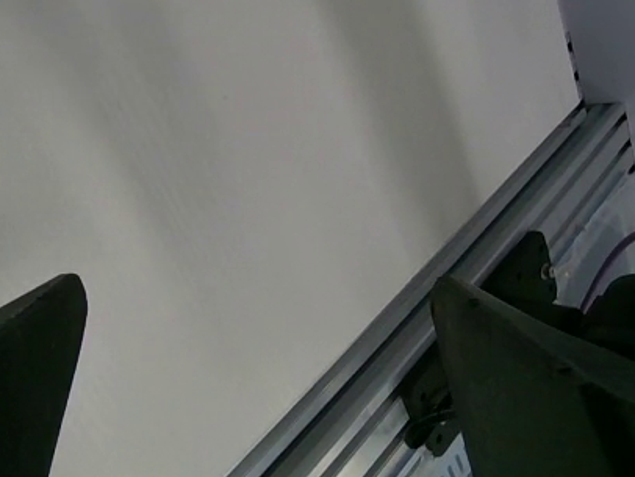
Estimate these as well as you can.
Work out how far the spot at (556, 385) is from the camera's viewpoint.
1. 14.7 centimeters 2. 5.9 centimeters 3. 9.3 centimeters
3.
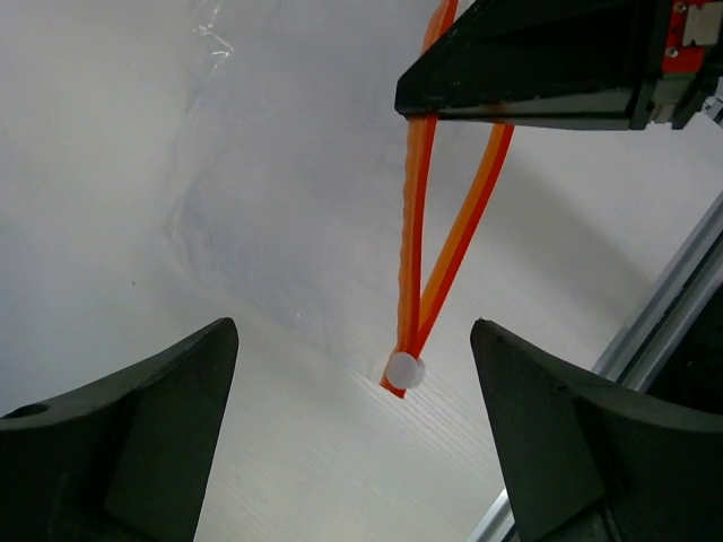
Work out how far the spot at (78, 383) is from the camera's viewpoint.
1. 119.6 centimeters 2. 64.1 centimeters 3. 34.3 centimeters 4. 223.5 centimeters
3.
